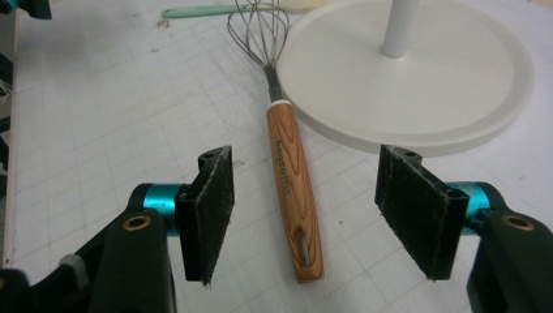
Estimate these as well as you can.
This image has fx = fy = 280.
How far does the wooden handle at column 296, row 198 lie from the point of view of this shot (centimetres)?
Its depth is about 16.7 cm.
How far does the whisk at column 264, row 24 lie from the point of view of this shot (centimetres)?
Its depth is about 31.6 cm.
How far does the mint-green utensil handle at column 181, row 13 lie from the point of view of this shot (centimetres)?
Its depth is about 34.0 cm.
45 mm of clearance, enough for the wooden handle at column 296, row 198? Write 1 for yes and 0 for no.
1
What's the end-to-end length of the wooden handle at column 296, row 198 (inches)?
It's 4.6 in long.
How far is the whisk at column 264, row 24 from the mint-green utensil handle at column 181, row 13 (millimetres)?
Around 105 mm, point to point.
